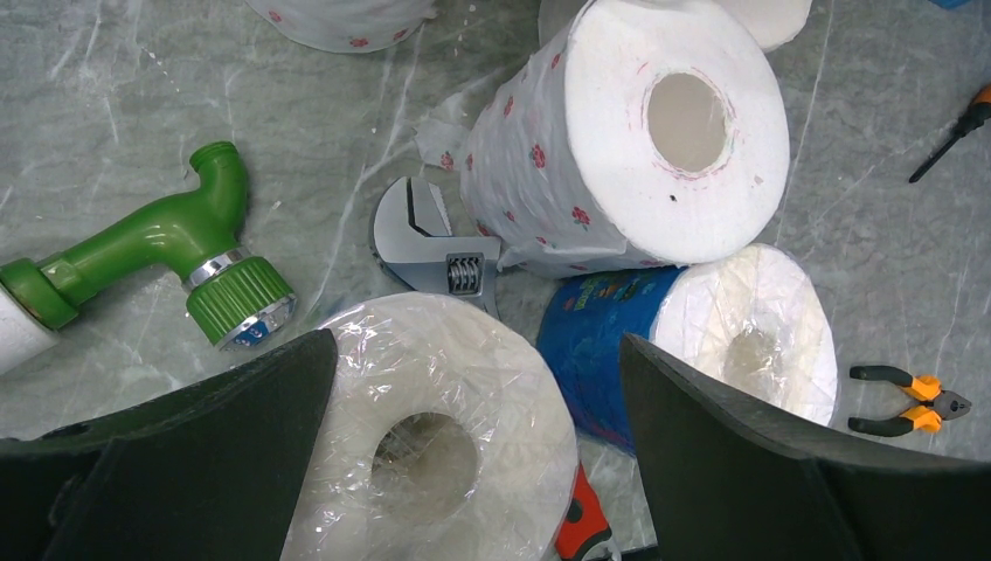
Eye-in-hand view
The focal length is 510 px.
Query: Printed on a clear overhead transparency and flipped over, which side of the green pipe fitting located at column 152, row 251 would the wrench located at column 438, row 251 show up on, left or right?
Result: Left.
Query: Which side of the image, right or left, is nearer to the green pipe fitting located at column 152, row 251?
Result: Left.
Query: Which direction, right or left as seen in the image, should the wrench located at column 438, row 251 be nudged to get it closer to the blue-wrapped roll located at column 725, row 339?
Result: Right.
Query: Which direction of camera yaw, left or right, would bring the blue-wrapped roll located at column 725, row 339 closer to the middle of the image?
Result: Right.
